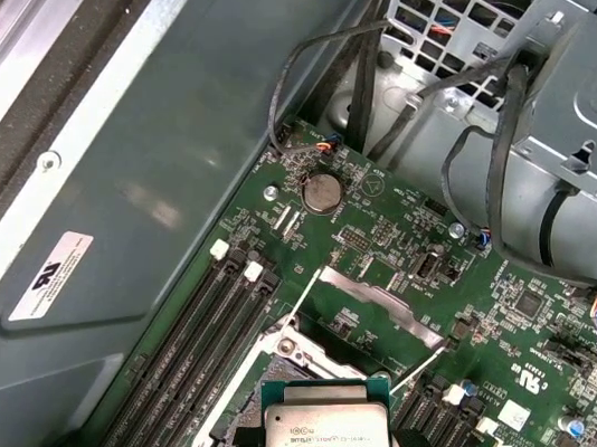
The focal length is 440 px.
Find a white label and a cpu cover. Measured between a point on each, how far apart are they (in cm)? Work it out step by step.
White label: pixel (54, 275), depth ≈ 13.1 cm
Cpu cover: pixel (380, 302), depth ≈ 23.3 cm
Offset across the image ≈ 11.8 cm
Depth offset = 23.3 − 13.1 = 10.2 cm
Distance = √(offset across the image² + depth offset²) = √(11.8² + 10.2²) = 15.6 cm
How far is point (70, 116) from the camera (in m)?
0.092
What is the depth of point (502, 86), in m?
0.222
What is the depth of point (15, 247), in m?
0.091
